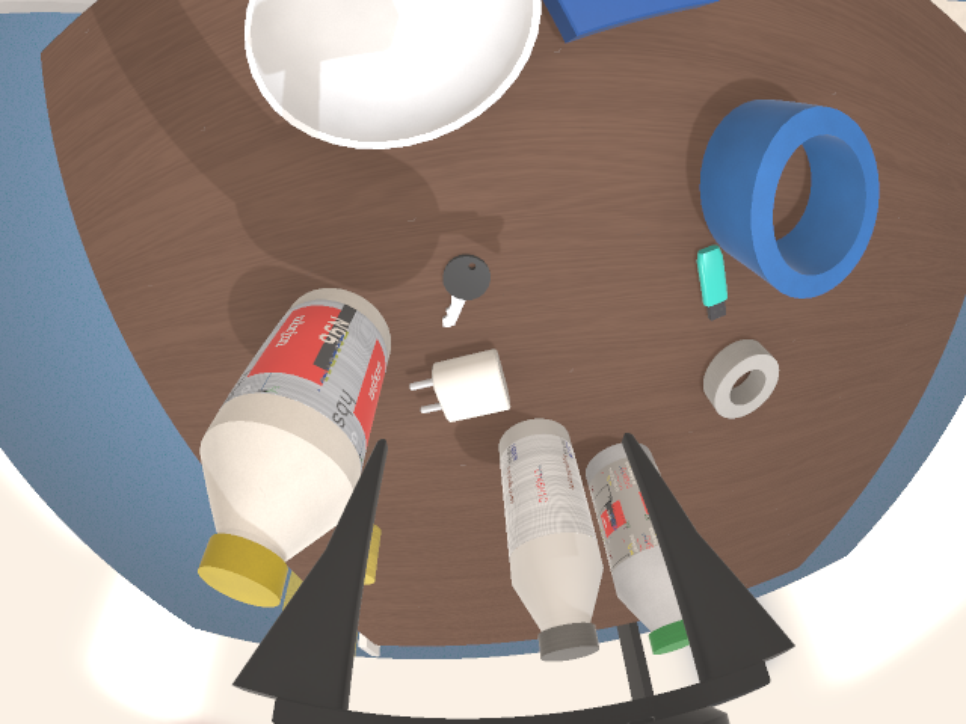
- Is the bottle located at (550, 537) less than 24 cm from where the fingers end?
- yes
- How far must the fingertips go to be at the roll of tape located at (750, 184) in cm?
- 15.3 cm
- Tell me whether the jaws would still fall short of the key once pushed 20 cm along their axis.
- no
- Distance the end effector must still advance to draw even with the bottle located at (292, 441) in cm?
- 0.7 cm
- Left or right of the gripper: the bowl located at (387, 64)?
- left
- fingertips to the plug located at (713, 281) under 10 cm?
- no
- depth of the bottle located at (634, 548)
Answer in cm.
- 22.2 cm
